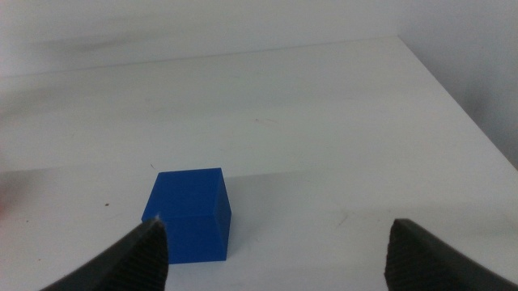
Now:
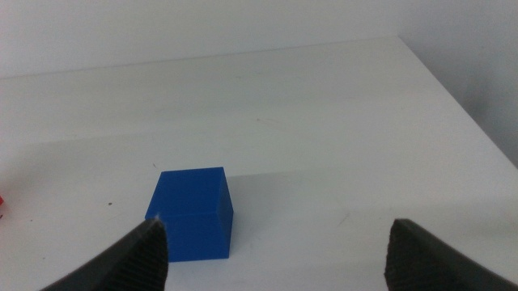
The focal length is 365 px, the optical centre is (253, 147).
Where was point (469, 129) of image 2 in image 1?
[469, 129]
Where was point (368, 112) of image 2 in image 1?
[367, 112]
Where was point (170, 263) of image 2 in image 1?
[169, 264]
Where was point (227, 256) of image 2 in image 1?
[224, 258]
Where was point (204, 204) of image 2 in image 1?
[201, 205]
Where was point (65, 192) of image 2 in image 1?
[61, 193]
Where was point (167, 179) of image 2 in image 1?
[165, 179]
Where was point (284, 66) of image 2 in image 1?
[283, 66]
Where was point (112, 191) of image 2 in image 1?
[109, 192]
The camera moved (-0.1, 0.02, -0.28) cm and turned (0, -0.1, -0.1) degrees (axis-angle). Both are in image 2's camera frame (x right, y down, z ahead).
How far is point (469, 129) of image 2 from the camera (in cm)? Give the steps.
Match in image 1: (469, 129)
Lens distortion: small
With the camera's turn undone = (469, 129) rotated by (0, 0.1, 0.1) degrees = (470, 129)
Shift in x = 470 - 469 = 1 px, too small to triangulate
Depth ≈ 37.4 cm
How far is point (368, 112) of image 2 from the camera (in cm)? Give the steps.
Match in image 1: (367, 112)
Lens distortion: small
With the camera's turn undone = (367, 112) rotated by (0, 0.1, 0.1) degrees = (368, 112)
Shift in x = 368 - 368 = 0 px, too small to triangulate
Depth ≈ 42.4 cm
